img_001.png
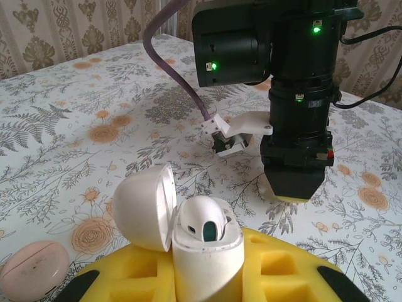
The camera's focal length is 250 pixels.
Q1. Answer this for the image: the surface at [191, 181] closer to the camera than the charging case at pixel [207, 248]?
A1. No.

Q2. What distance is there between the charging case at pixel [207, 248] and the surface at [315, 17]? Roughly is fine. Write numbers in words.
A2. Nineteen centimetres.

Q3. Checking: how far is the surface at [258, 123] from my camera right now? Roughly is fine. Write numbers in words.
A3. Twenty-six centimetres.

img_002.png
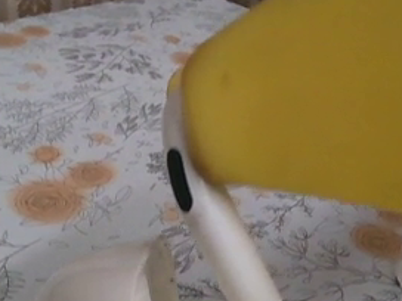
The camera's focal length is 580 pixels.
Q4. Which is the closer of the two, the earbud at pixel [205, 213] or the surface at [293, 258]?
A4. The earbud at pixel [205, 213].

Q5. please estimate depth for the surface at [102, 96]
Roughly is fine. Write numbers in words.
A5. Fifty-one centimetres.

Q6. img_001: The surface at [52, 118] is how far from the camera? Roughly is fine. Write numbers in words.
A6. Thirty-nine centimetres.

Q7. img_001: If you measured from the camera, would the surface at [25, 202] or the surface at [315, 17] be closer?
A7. The surface at [315, 17].

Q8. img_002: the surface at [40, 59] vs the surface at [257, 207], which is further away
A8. The surface at [40, 59].

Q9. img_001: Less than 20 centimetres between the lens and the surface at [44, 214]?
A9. No.

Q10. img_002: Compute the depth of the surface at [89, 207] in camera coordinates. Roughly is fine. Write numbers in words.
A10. Thirty-seven centimetres.

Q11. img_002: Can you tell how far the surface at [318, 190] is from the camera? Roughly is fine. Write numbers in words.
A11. Six centimetres.

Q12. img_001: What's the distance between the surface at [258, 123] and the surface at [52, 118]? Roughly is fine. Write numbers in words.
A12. Thirty-three centimetres.

